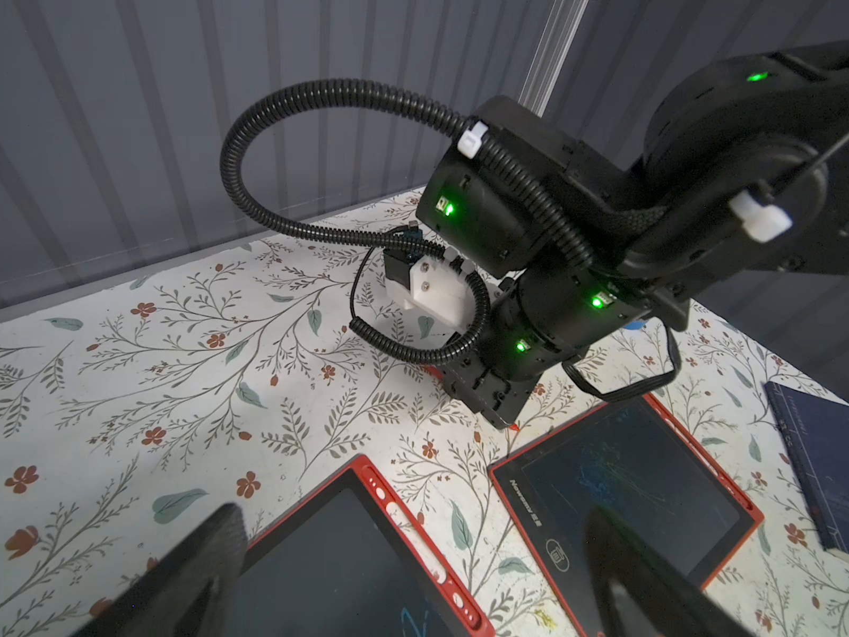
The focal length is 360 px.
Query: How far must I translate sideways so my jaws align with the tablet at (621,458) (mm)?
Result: Roughly 196 mm to the right for the tablet at (621,458).
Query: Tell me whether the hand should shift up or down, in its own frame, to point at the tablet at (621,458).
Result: In the gripper's frame, the vertical direction toward the tablet at (621,458) is down.
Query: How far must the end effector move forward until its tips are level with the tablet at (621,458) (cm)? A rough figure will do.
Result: 18 cm more.
